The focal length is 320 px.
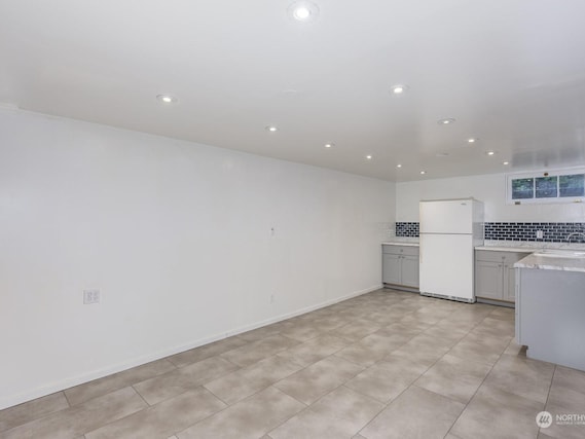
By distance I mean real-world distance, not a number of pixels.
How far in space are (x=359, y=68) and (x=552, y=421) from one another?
2709 mm

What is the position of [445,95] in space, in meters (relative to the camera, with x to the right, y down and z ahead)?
(1.06, -0.86, 2.20)

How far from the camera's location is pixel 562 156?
4.11 metres

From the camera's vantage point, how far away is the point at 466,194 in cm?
593

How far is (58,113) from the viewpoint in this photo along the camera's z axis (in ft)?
8.28

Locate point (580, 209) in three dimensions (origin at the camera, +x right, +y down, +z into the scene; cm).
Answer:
(440, -16, 490)

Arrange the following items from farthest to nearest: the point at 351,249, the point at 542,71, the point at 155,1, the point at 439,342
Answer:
the point at 351,249 → the point at 439,342 → the point at 542,71 → the point at 155,1

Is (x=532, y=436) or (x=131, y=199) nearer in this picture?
(x=532, y=436)

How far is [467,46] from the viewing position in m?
1.60

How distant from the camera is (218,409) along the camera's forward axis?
7.61 ft

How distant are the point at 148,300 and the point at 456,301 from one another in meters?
4.83

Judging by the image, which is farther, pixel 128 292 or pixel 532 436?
pixel 128 292

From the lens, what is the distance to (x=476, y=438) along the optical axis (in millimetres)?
2036

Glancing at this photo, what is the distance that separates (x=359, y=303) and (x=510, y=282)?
92.1 inches

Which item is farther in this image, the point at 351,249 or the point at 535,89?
the point at 351,249

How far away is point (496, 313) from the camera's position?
4762 mm

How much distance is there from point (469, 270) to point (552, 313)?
2113 millimetres

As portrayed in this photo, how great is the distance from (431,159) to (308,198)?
5.91 feet

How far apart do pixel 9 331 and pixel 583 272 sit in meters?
4.97

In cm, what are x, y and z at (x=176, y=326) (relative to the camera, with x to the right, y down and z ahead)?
(-122, 112, 330)

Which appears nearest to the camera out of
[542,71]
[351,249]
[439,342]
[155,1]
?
[155,1]

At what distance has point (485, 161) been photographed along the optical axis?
4.55 metres

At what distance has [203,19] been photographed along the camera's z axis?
4.53 ft
